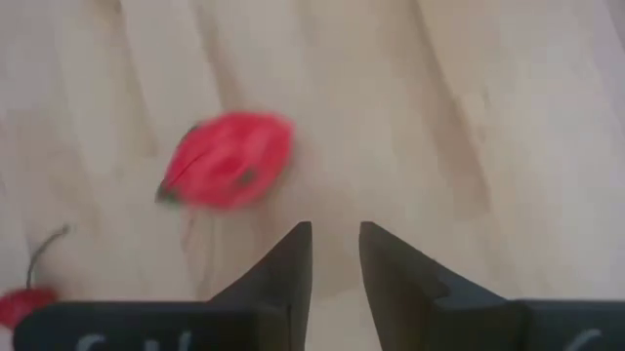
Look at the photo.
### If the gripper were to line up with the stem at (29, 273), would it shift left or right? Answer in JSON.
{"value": "left"}

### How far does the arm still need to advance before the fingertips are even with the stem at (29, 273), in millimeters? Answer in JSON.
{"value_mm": 65}

